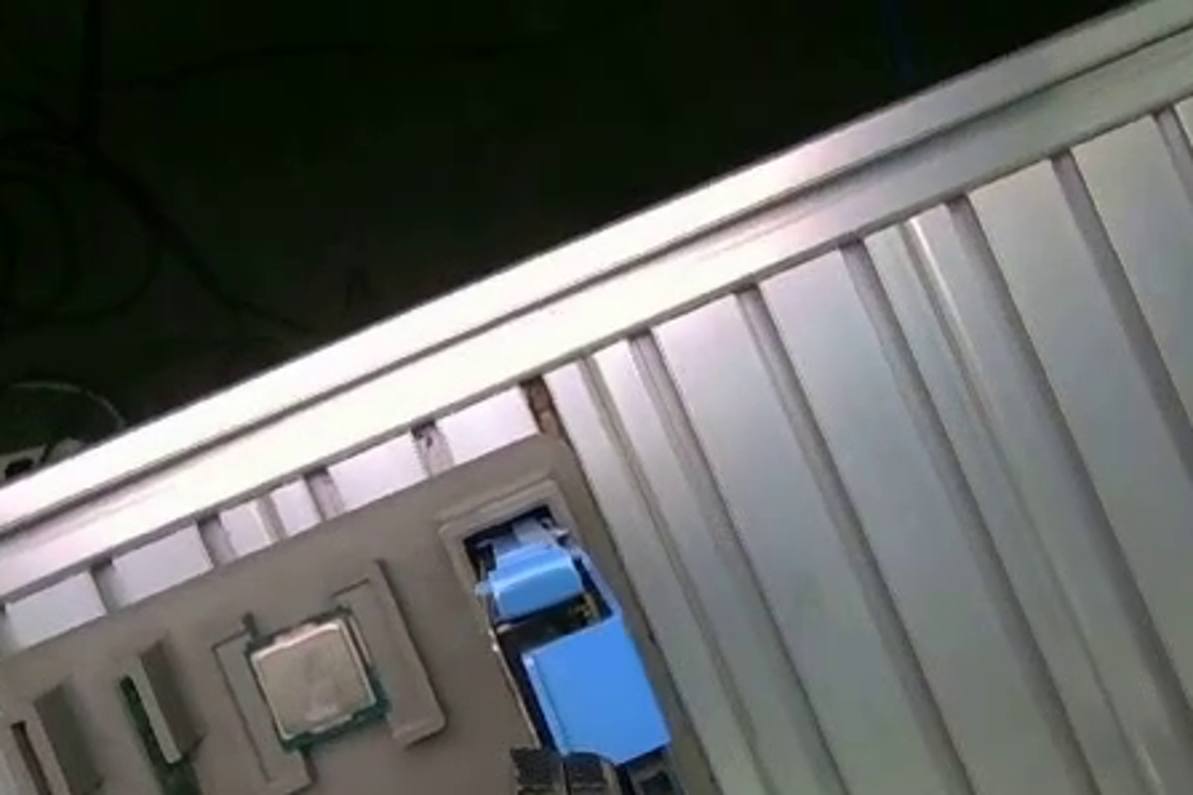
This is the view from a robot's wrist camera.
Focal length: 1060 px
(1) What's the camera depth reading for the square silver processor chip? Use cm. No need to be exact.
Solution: about 34 centimetres
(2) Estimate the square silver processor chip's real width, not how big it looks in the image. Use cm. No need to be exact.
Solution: about 3 centimetres
